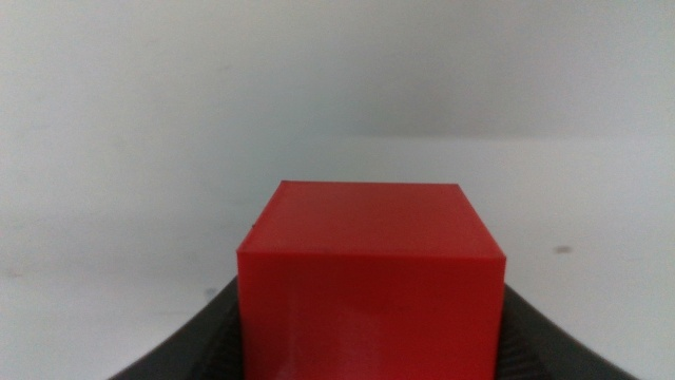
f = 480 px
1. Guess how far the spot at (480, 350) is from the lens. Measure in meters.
0.098
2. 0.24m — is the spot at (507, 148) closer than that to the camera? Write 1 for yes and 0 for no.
1
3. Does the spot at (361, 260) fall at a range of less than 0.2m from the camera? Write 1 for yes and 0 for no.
1
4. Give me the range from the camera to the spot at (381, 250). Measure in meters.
0.095
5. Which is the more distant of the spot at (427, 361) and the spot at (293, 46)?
spot at (293, 46)
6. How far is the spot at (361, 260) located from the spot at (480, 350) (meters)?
0.032
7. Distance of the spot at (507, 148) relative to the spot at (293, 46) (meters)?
0.092
